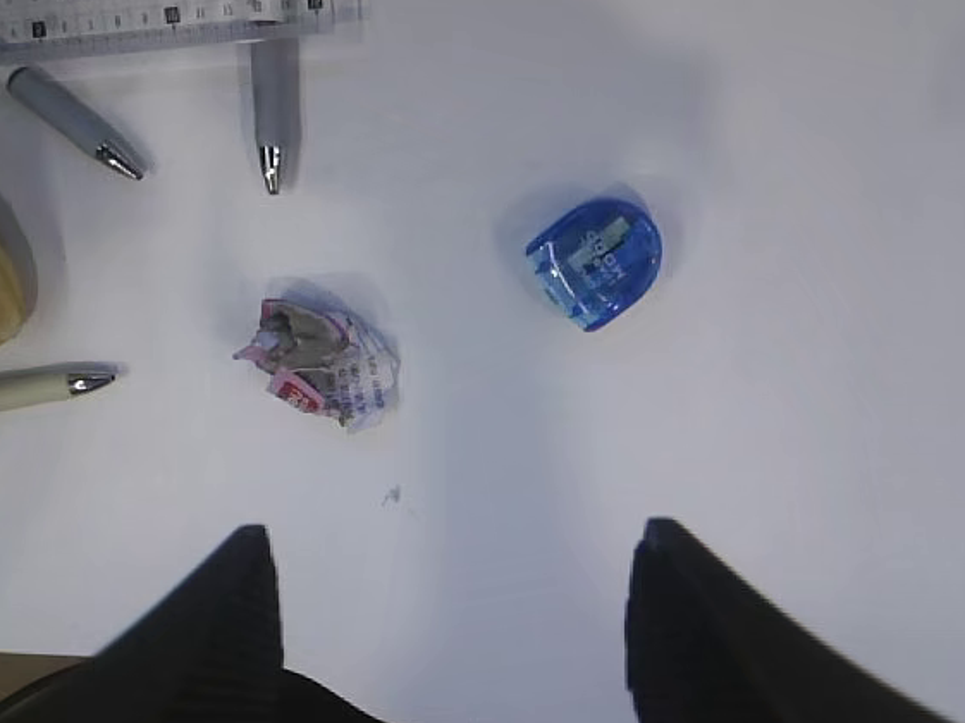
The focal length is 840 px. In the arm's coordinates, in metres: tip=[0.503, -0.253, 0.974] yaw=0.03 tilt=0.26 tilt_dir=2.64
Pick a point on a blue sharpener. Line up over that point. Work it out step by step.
Blue sharpener: pixel (596, 262)
Spot straight below the gripper: (549, 302)
Error right in the image ~ 0.015 m
Error up in the image ~ 0.014 m
Image right, in the arm's axes = (cos(yaw), sin(yaw)) = (cos(0.03), sin(0.03)) = (1.000, 0.030)
Image up, in the arm's axes = (-sin(yaw), cos(yaw)) = (-0.030, 1.000)
Move = error right * image right + error up * image up = 0.015 * (1.000, 0.030) + 0.014 * (-0.030, 1.000) = (0.015, 0.014) m
Target = tip + move = (0.503, -0.253) + (0.015, 0.014) = (0.518, -0.239) m
Length of the move = sqrt(0.015**2 + 0.014**2) = 0.021 m
Lined up to begin with (within 0.02 m)? 0.021 >= 0.02, so no
